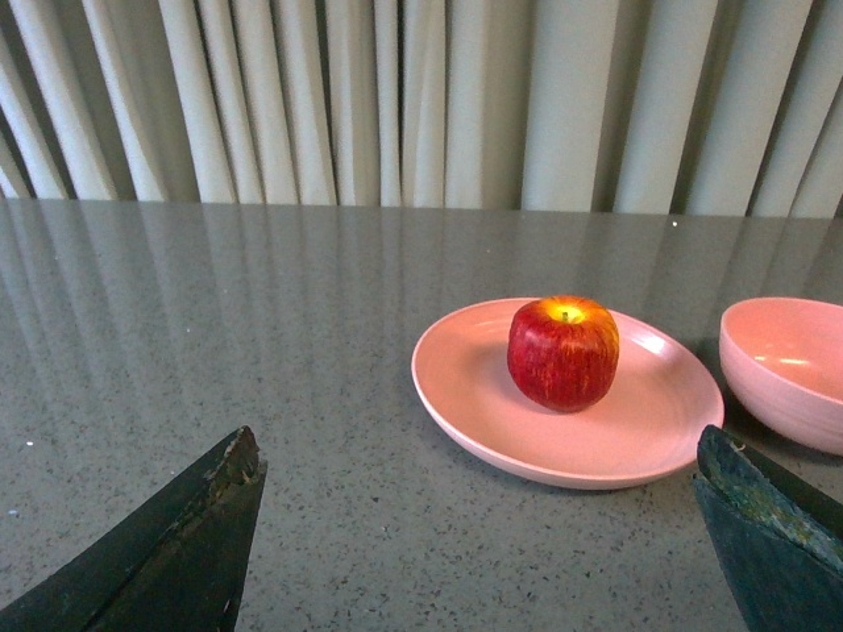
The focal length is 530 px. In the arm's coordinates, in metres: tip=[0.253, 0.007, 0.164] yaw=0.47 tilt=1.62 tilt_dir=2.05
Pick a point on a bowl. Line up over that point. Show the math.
Bowl: pixel (777, 396)
Where the gripper would land: below the picture
Offset right in the picture ~ 0.192 m
Offset up in the picture ~ 0.158 m
Picture right, in the arm's axes = (cos(yaw), sin(yaw)) = (cos(0.47), sin(0.47)) = (0.892, 0.453)
Picture up, in the arm's axes = (-sin(yaw), cos(yaw)) = (-0.453, 0.892)
Move = offset right * picture right + offset up * picture up = 0.192 * (0.892, 0.453) + 0.158 * (-0.453, 0.892) = (0.100, 0.228) m
New position = tip + move = (0.253, 0.007) + (0.100, 0.228) = (0.353, 0.235) m
Distance to move = sqrt(0.100**2 + 0.228**2) = 0.249 m
Lined up to begin with (within 0.02 m)? 0.249 >= 0.02, so no
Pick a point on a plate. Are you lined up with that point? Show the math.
Plate: pixel (461, 410)
Where the gripper would land: below the picture
Offset right in the picture ~ 0.022 m
Offset up in the picture ~ 0.193 m
Picture right, in the arm's axes = (cos(yaw), sin(yaw)) = (cos(0.47), sin(0.47)) = (0.892, 0.453)
Picture up, in the arm's axes = (-sin(yaw), cos(yaw)) = (-0.453, 0.892)
Move = offset right * picture right + offset up * picture up = 0.022 * (0.892, 0.453) + 0.193 * (-0.453, 0.892) = (-0.068, 0.182) m
New position = tip + move = (0.253, 0.007) + (-0.068, 0.182) = (0.185, 0.189) m
Distance to move = sqrt((-0.068)**2 + 0.182**2) = 0.194 m
Lined up (within 0.02 m)? 0.194 >= 0.02, so no
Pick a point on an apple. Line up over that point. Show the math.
Apple: pixel (565, 350)
Where the gripper would land: below the picture
Offset right in the picture ~ 0.076 m
Offset up in the picture ~ 0.179 m
Picture right, in the arm's axes = (cos(yaw), sin(yaw)) = (cos(0.47), sin(0.47)) = (0.892, 0.453)
Picture up, in the arm's axes = (-sin(yaw), cos(yaw)) = (-0.453, 0.892)
Move = offset right * picture right + offset up * picture up = 0.076 * (0.892, 0.453) + 0.179 * (-0.453, 0.892) = (-0.013, 0.194) m
New position = tip + move = (0.253, 0.007) + (-0.013, 0.194) = (0.240, 0.201) m
Distance to move = sqrt((-0.013)**2 + 0.194**2) = 0.194 m
Lined up to begin with (within 0.02 m)? 0.194 >= 0.02, so no
